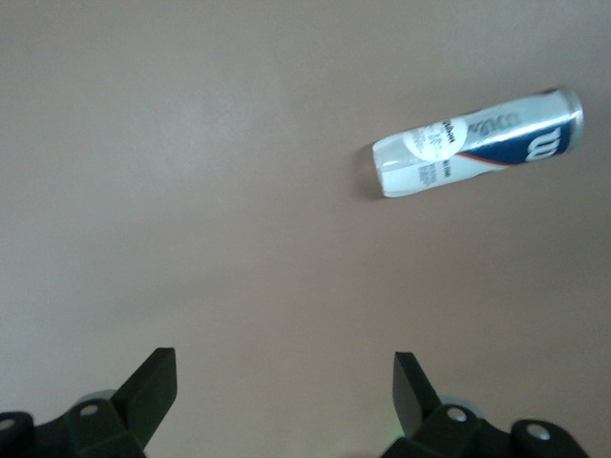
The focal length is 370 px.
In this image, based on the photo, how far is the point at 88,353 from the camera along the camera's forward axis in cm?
63.4

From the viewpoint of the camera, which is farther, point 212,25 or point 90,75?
point 90,75

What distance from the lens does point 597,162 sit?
0.47m

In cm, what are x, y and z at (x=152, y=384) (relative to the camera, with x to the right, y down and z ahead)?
(-5.4, 5.3, 12.8)

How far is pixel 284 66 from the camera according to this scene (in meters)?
0.46

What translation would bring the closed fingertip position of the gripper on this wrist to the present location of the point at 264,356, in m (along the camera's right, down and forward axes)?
(-0.061, 0.139, 0.439)

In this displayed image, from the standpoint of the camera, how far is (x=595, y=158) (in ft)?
1.52

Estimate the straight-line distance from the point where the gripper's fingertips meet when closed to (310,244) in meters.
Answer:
0.37

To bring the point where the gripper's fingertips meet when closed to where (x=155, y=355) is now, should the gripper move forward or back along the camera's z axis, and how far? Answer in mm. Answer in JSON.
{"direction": "back", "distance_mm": 20}

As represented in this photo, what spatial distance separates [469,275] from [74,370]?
2.229 feet

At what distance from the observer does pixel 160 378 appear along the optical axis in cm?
13.6

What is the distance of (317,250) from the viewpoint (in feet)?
1.76

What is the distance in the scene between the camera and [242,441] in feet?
2.19

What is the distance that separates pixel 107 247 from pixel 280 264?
10.59 inches

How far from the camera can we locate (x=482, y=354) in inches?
22.28

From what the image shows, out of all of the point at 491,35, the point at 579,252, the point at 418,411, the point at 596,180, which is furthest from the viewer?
the point at 579,252

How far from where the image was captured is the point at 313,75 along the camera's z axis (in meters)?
0.46

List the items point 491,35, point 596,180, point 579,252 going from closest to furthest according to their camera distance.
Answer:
point 491,35 < point 596,180 < point 579,252

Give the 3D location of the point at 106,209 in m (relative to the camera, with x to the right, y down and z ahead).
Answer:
(-0.300, -0.035, 0.545)

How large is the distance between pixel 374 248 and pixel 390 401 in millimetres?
271

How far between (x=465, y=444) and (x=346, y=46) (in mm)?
455

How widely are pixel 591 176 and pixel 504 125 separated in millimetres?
173

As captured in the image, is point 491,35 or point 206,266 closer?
point 491,35

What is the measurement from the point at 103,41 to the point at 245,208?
28.0cm

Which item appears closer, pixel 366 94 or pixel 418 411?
pixel 418 411

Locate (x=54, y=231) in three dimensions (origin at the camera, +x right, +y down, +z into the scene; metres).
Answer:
(-0.390, -0.003, 0.565)

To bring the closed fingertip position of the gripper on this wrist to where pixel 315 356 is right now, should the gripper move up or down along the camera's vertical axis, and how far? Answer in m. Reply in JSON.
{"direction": "down", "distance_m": 0.136}
